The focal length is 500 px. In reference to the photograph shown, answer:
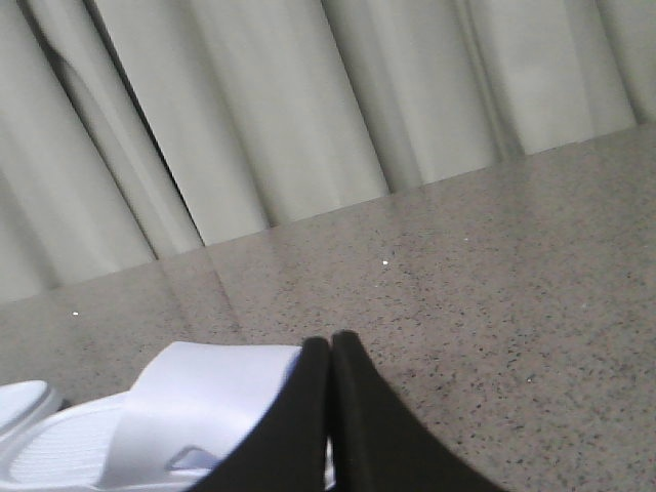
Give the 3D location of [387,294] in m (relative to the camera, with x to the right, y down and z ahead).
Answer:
(0.044, 0.046, 0.394)

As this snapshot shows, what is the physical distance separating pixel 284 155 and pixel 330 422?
602 mm

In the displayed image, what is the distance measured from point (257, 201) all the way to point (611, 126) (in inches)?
17.50

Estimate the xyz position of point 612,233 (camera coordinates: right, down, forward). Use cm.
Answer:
(20.7, -0.2, 37.3)

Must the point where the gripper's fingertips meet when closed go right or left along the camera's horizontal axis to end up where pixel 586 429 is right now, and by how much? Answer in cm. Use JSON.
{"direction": "right", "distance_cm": 11.0}

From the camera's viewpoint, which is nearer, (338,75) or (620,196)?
(620,196)

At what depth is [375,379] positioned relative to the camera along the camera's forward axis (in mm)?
91

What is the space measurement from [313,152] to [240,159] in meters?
0.098

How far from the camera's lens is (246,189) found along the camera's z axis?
2.191 feet

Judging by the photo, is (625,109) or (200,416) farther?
(625,109)

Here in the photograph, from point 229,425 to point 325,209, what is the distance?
45.5cm

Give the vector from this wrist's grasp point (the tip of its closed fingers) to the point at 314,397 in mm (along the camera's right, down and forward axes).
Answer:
(-4, -4, -32)

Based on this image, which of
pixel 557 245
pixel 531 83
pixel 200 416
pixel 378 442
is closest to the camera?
pixel 378 442

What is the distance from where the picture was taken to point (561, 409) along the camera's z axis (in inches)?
9.24

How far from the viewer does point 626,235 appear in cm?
36.3

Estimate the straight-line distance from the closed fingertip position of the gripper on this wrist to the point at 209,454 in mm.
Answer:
144

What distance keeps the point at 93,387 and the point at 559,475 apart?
35.3 centimetres

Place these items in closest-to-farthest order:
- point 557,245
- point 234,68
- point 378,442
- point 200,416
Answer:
point 378,442 → point 200,416 → point 557,245 → point 234,68

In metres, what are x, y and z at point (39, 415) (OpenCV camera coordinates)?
(-0.206, 0.127, 0.357)

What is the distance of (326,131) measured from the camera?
0.622 m

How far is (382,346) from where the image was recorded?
32.9 centimetres

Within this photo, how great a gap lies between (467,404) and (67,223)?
652 millimetres

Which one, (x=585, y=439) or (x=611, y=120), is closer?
(x=585, y=439)

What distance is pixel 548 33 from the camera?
0.567 meters

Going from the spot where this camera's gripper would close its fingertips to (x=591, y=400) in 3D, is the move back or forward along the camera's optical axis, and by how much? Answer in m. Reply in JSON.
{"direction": "forward", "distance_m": 0.117}

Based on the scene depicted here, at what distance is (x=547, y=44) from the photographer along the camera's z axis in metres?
0.571

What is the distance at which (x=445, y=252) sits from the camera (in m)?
0.432
